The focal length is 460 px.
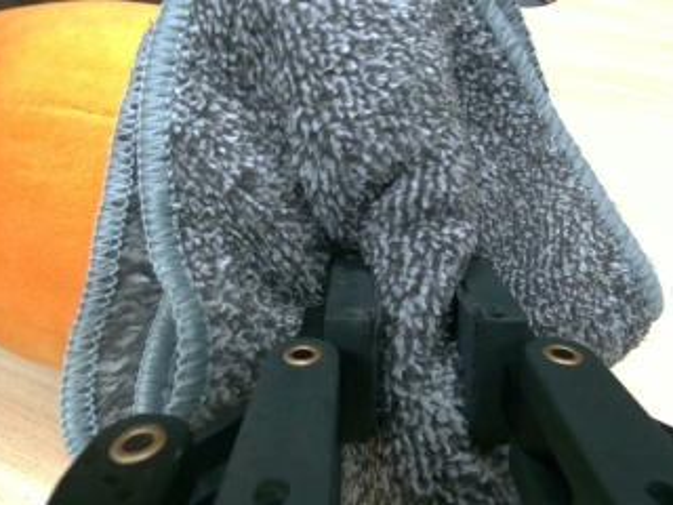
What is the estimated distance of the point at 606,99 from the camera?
0.227 meters

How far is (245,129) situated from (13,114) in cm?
4.6

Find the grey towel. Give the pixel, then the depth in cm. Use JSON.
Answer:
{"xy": [383, 158], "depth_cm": 8.5}

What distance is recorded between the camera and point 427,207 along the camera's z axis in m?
0.086

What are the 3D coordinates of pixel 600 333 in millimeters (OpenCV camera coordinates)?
(59, 18, 99)

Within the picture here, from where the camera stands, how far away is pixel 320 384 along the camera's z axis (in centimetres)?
6.4

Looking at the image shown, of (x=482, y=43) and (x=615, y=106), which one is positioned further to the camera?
(x=615, y=106)

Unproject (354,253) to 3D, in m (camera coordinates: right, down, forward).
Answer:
(0.004, 0.000, 0.094)

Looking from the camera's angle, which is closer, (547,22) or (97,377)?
(97,377)

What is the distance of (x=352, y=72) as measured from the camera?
0.085 metres

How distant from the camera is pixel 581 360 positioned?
0.221 feet

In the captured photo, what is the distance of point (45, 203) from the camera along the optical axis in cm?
9.3

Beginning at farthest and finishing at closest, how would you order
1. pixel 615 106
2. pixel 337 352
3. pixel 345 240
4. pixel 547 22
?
pixel 547 22
pixel 615 106
pixel 345 240
pixel 337 352

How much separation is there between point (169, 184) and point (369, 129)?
37 mm

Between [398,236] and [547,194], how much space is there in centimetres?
4.4

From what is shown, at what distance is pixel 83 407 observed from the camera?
93 millimetres

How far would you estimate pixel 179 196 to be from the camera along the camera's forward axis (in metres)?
0.084

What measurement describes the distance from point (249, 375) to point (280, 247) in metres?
0.025
